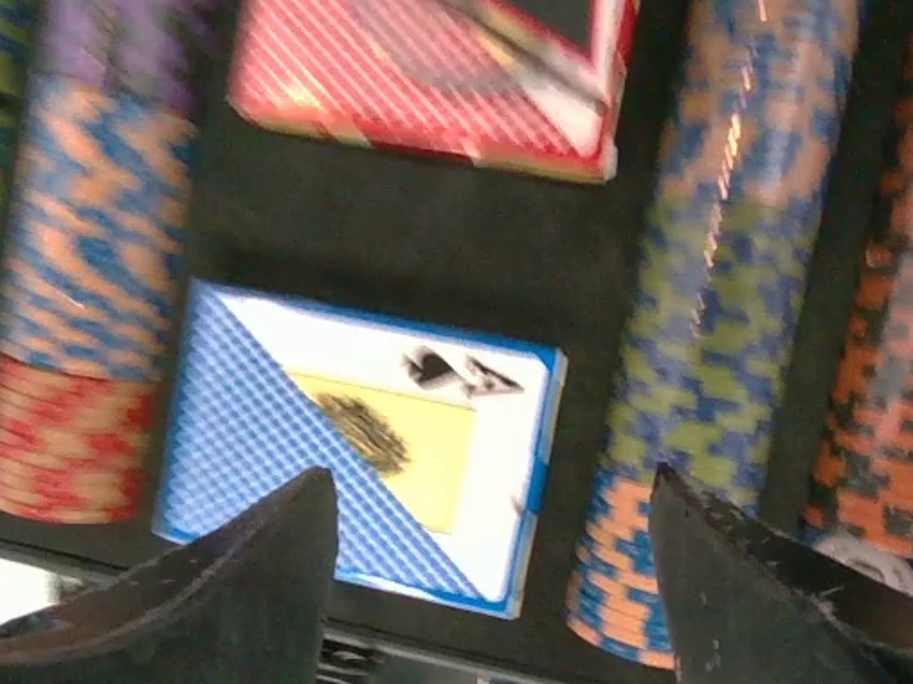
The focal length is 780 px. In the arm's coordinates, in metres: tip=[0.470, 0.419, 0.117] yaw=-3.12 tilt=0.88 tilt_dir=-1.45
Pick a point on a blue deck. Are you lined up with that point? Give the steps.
Blue deck: at (344, 431)
Spot straight below the gripper: (509, 460)
Gap right in the picture ≈ -0.040 m
Gap up in the picture ≈ 0.007 m
Picture right, in the arm's axes = (cos(yaw), sin(yaw)) = (cos(-3.12), sin(-3.12)) = (-1.000, -0.022)
Picture up, in the arm's axes = (-sin(yaw), cos(yaw)) = (0.022, -1.000)
Move = gap right × picture right + gap up × picture up = -0.040 × (-1.000, -0.022) + 0.007 × (0.022, -1.000) = (0.040, -0.006) m
New position = tip + move = (0.470, 0.419) + (0.040, -0.006) = (0.510, 0.413) m
Distance to move = √(0.040² + (-0.006)²) = 0.040 m
Lined up (within 0.02 m)? 0.040 ≥ 0.02, so no
